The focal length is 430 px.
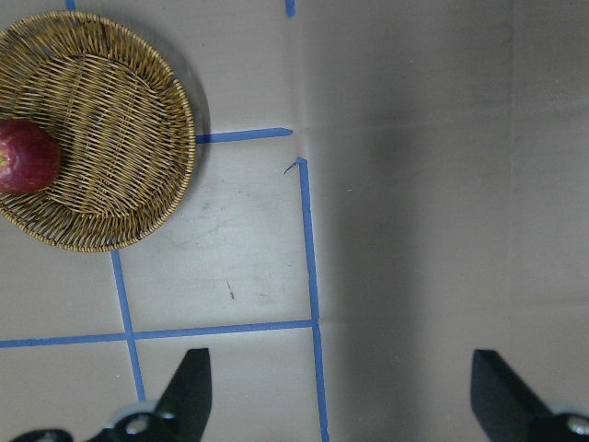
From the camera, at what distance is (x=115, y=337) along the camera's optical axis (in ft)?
1.808

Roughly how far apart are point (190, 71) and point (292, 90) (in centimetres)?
11.4

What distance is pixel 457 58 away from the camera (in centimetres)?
46.4

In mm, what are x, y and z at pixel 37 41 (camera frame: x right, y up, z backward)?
(-279, 188, -450)

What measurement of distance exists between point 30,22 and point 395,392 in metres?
0.601

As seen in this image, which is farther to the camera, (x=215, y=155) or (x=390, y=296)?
(x=390, y=296)

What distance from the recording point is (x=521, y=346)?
550 millimetres

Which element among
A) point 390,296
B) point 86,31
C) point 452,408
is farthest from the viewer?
point 452,408

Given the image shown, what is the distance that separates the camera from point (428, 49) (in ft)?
1.515

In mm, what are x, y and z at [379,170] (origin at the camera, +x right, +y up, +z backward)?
(89, 57, -495)

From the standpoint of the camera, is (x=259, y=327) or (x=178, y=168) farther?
(x=259, y=327)

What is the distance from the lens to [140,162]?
49.1cm

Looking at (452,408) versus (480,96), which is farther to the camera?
(452,408)

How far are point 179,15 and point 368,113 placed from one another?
0.229 m

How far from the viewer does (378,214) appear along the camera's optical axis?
0.507m

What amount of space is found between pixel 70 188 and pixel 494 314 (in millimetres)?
535

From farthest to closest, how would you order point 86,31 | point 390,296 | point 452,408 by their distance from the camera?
point 452,408 → point 390,296 → point 86,31

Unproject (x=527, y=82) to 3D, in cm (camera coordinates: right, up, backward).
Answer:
(24.7, 15.1, -46.9)

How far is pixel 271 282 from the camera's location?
0.530 metres

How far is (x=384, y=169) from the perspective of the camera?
49.5 cm

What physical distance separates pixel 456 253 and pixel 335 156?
0.620 feet

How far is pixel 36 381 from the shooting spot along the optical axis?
570mm

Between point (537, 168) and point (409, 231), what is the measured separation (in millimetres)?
161
